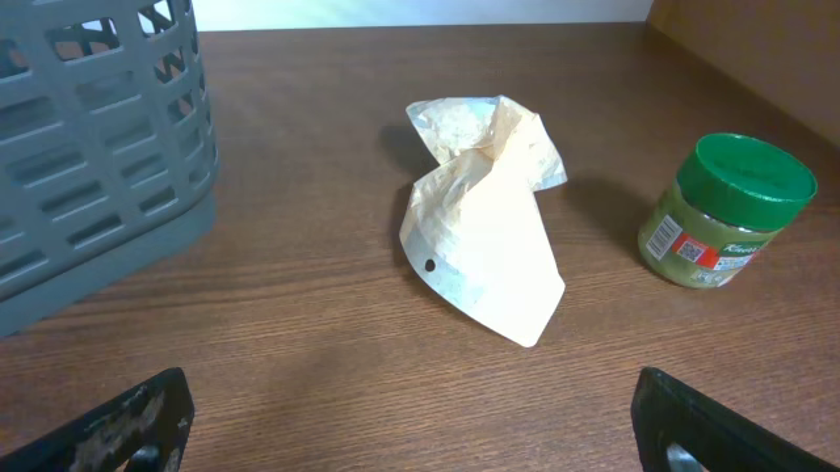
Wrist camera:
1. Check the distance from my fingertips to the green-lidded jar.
Approx. 239 millimetres.
